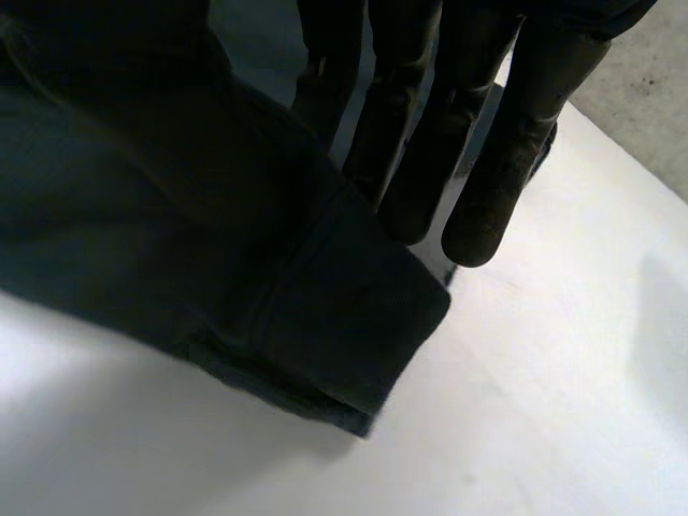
How far is point (630, 433) from me, looking through this camera? 8.6in
Judging from the image, how far is point (555, 430) from point (571, 412)? 0.7in
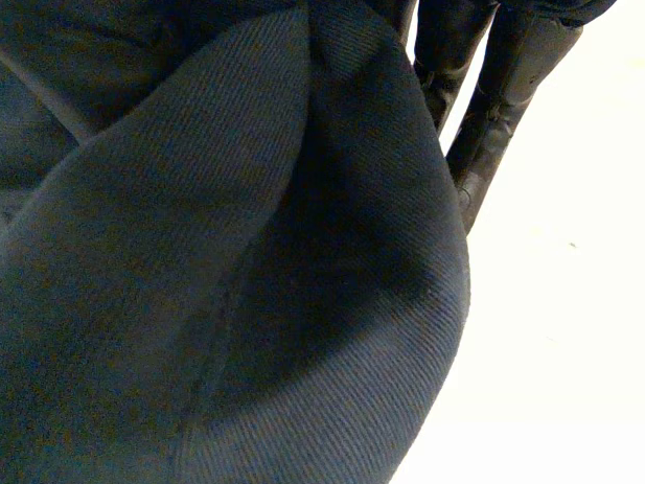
How far is point (570, 261) from me, looking through this camera? 19.0in
Judging from the image, how far is point (501, 271) from point (534, 223)? 2.8in
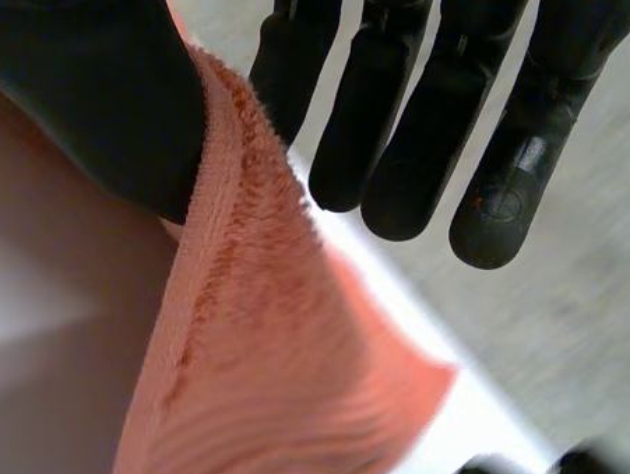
How far is point (411, 318) from me, looking through this camera? 20.6in
Judging from the image, how far is point (444, 438) from point (443, 302)? 8.0in
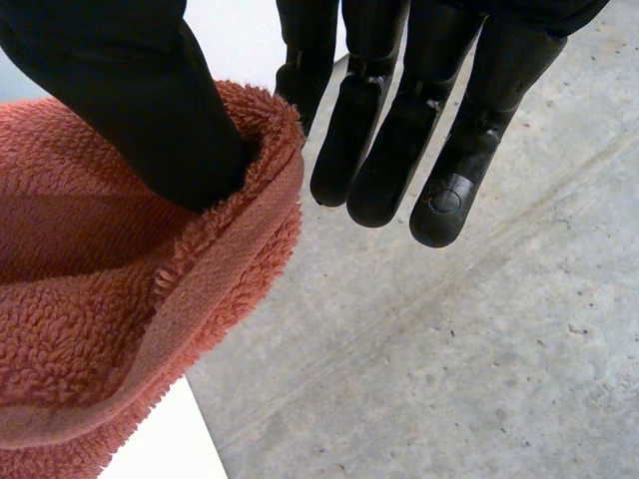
How far is point (251, 50) from me, looking through this camera? 31.7in
Judging from the image, how far is point (621, 150) from point (251, 50)? 28.0in
